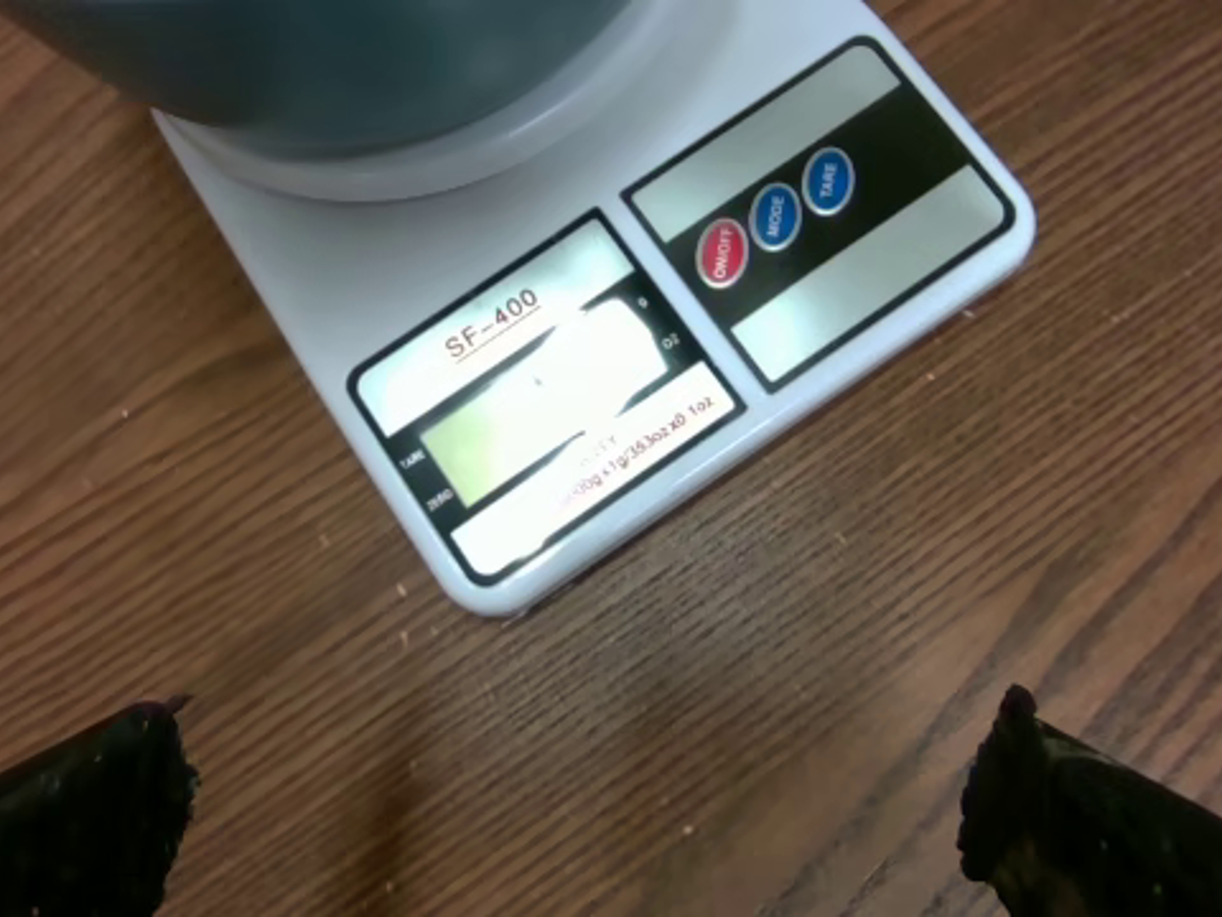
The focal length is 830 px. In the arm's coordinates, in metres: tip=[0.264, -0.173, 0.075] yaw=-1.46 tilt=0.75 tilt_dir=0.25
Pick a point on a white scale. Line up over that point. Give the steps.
White scale: at (571, 327)
Where the gripper would land: (637, 731)
Offset right in the image ≈ -0.013 m
Offset up in the image ≈ 0.083 m
Image right, in the arm's axes = (cos(yaw), sin(yaw)) = (cos(-1.46), sin(-1.46)) = (0.111, -0.994)
Image up, in the arm's axes = (-sin(yaw), cos(yaw)) = (0.994, 0.111)
Move = offset right · image right + offset up · image up = -0.013 · (0.111, -0.994) + 0.083 · (0.994, 0.111) = (0.081, 0.022) m
Target = tip + move = (0.264, -0.173) + (0.081, 0.022) = (0.345, -0.151) m
Length of the move = √(0.081² + 0.022²) = 0.084 m
Lined up before the move (within 0.02 m)? 0.084 ≥ 0.02, so no
